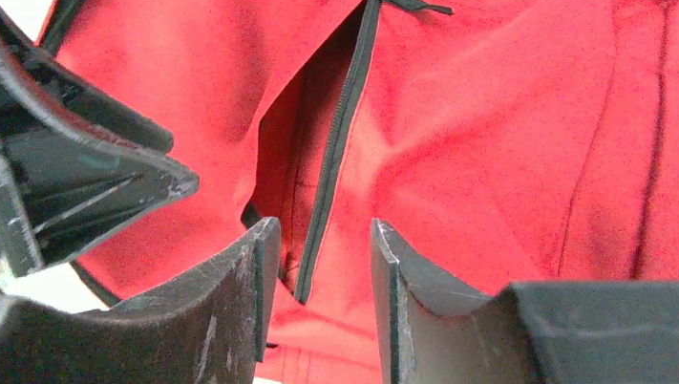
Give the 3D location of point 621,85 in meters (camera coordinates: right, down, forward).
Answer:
(0.176, -0.066, 0.253)

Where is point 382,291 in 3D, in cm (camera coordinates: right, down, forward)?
(1.1, 2.6, 10.8)

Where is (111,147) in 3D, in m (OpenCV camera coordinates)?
(-0.093, -0.018, 0.167)

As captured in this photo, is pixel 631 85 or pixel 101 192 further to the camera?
pixel 631 85

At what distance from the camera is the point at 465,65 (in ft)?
0.703

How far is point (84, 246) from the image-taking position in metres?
0.182

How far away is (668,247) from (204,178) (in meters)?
0.289

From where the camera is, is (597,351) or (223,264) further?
(223,264)

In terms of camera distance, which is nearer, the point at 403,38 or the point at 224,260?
the point at 224,260

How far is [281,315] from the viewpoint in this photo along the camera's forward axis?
0.793 feet

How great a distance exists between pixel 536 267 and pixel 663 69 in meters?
0.156

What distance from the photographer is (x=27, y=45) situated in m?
0.169

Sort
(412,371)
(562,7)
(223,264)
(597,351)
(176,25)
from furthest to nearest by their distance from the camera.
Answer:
1. (176,25)
2. (562,7)
3. (223,264)
4. (412,371)
5. (597,351)

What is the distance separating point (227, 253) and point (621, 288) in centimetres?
9.2

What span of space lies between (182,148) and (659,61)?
0.313 meters

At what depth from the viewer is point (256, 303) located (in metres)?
0.116

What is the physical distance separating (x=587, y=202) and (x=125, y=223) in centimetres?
25.9

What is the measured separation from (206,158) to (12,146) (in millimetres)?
136

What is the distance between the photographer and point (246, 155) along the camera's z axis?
0.224 m

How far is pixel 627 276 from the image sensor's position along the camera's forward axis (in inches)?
9.71

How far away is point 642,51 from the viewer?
0.255m

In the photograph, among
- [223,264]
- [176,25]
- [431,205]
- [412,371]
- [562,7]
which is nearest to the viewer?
[412,371]

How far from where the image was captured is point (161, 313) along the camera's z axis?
0.065 m
